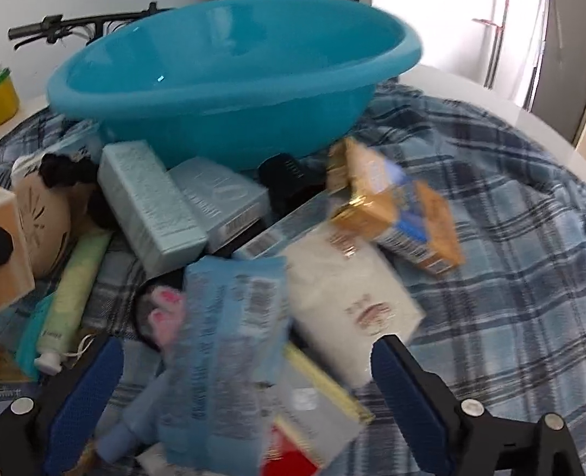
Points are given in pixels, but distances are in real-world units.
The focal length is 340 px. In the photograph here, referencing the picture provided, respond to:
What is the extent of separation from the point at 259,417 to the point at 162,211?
109 mm

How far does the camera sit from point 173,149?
0.205m

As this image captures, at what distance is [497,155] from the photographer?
26.7 cm

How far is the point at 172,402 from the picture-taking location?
10.7 centimetres

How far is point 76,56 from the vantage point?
10.35 inches

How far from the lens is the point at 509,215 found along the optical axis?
217mm

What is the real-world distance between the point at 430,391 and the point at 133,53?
0.424 metres

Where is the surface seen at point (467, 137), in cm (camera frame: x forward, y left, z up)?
(28.1, -17.2, 9.5)

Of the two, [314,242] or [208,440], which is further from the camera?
[314,242]

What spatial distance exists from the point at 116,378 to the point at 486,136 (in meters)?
0.335

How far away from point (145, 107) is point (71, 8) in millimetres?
1454

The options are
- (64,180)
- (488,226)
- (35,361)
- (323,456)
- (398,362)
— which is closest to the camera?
(398,362)

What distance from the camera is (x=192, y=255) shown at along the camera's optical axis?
0.167 m

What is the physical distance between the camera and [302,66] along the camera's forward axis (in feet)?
1.197

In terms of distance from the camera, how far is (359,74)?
0.567 feet

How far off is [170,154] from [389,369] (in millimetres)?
188

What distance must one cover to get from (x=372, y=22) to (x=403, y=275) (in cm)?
26.5

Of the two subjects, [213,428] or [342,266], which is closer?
[213,428]

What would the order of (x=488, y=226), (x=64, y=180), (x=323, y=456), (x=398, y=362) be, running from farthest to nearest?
(x=488, y=226), (x=64, y=180), (x=323, y=456), (x=398, y=362)

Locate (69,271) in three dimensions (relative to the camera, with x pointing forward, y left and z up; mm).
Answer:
(184, 146, -22)

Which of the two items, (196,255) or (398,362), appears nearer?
(398,362)

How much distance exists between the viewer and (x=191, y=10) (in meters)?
0.351

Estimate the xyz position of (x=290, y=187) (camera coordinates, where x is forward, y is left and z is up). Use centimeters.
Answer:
(21.2, 0.1, 3.2)
